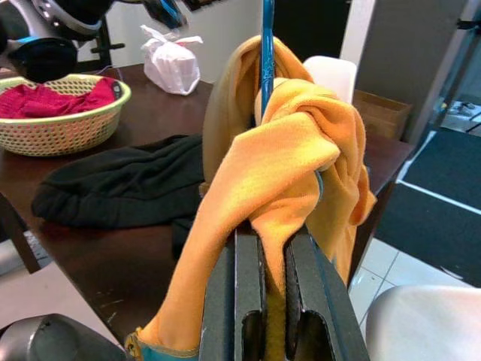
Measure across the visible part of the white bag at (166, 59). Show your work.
Actual size ~ 15.7 cm
Edge pixels: (145, 58), (197, 62)
Apparent size = sqrt((197 - 145)**2 + (62 - 58)**2) = 52 px
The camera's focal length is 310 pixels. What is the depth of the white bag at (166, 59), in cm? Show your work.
Depth = focal length * actual size / apparent size = 310 * 15.7 / 52 = 93.6 cm
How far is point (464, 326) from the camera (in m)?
0.652
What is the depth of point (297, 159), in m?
0.087
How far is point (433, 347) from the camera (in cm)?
62.0
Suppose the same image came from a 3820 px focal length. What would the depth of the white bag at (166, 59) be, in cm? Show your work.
Depth = focal length * actual size / apparent size = 3820 * 15.7 / 52 = 1153.3 cm
